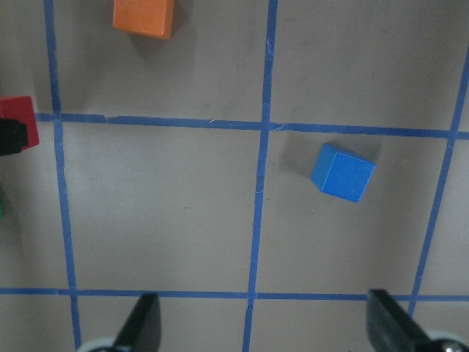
Query: A person stands opposite the camera, facing it. Is 'reach left from the red block at x=15, y=108' the right advice for getting the blue block at x=341, y=174?
Result: yes
Query: Rotating the image by a half turn, which half holds the blue block at x=341, y=174, left or right?
Result: left
Query: Cropping away the half of the image with the red block at x=15, y=108, which half would be kept, right or left?
Result: right
